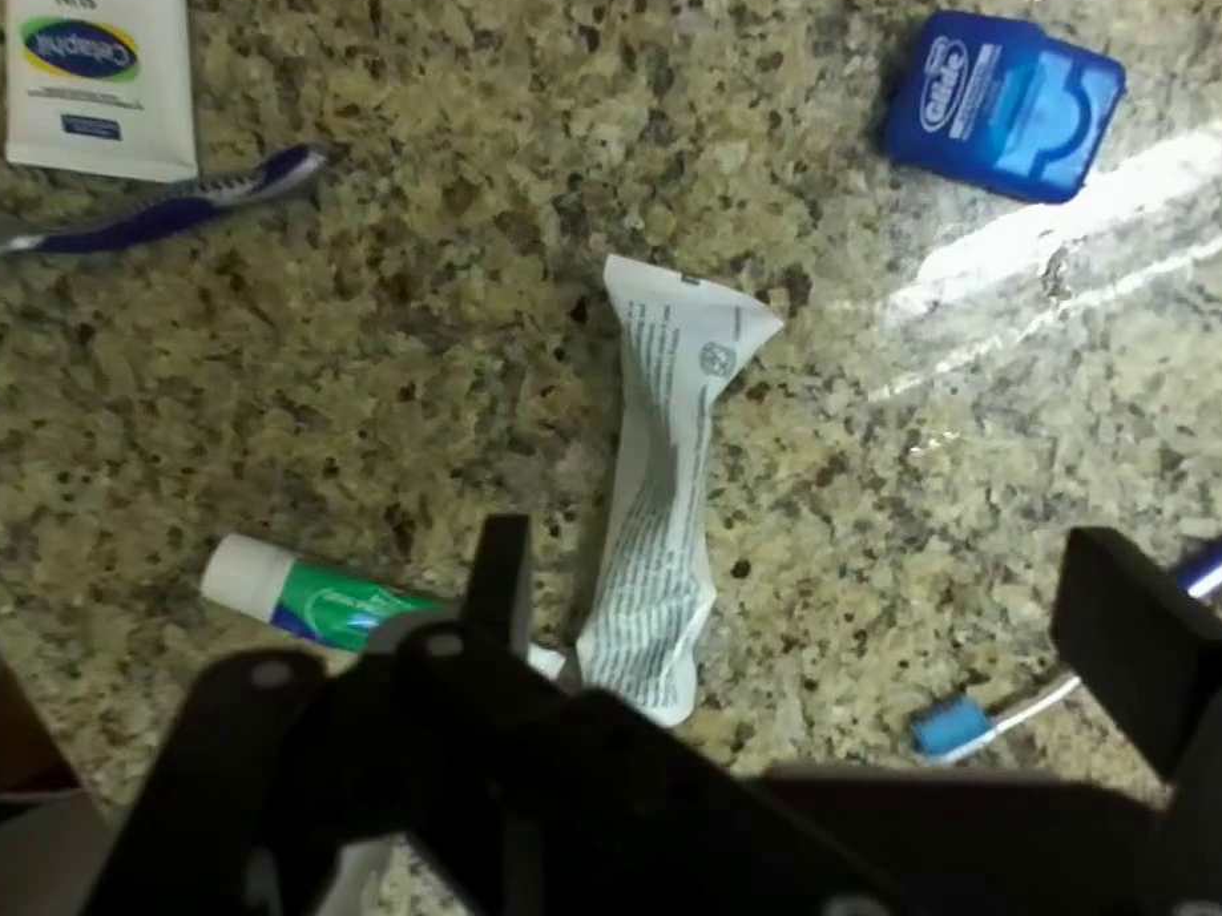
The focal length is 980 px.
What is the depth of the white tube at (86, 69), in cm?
31.2
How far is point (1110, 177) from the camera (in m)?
0.29
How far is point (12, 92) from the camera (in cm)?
30.3
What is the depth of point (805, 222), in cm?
29.6
